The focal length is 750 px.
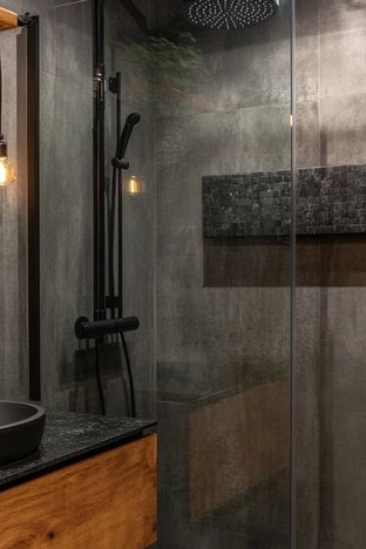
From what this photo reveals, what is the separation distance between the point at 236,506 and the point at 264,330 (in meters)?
0.57

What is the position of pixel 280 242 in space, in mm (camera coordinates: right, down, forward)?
(303, -100, 2333)

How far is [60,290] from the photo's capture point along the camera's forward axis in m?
2.66

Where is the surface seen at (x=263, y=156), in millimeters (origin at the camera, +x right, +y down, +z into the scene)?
(248, -365, 2332)

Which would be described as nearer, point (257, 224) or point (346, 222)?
point (257, 224)

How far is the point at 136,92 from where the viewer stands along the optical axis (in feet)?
8.34

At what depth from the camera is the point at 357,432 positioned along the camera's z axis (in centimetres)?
270

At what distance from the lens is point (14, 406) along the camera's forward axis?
7.26 ft

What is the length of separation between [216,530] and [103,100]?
4.89ft

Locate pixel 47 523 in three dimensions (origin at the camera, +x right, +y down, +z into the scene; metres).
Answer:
(-0.35, 0.65, 1.92)

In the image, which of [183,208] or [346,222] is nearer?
[183,208]

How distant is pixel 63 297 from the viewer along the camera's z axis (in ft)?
8.70

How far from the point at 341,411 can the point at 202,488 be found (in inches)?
24.9

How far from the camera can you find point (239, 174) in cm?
236

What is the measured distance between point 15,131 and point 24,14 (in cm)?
41

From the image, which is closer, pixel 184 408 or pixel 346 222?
pixel 184 408

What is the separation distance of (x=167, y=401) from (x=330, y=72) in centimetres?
141

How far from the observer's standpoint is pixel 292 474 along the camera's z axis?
7.70ft

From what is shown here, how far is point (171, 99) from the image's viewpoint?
248 centimetres

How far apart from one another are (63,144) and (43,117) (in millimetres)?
133

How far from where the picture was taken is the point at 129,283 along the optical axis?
8.36 feet
